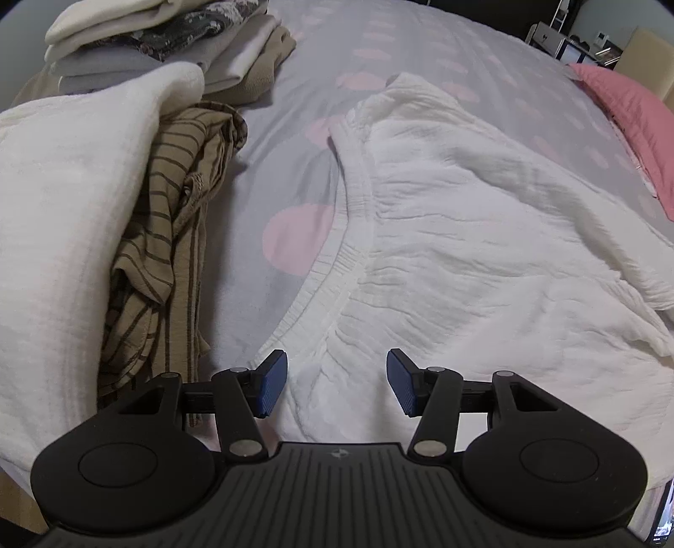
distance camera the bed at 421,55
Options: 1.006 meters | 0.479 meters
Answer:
0.479 meters
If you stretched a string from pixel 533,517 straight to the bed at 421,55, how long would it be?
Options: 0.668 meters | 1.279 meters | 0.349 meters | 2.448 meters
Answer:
0.668 meters
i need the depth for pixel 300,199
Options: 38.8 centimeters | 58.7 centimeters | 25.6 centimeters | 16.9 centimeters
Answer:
25.6 centimeters
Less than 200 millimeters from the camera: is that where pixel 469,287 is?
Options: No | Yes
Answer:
No
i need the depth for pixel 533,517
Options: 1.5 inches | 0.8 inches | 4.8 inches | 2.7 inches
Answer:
1.5 inches
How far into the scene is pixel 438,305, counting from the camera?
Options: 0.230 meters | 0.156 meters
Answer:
0.230 meters
